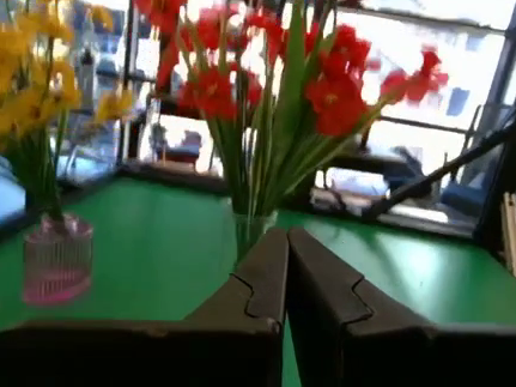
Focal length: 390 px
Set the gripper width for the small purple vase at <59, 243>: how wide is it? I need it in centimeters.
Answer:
6.1 centimeters.
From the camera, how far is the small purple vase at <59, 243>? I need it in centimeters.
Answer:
36.4 centimeters.
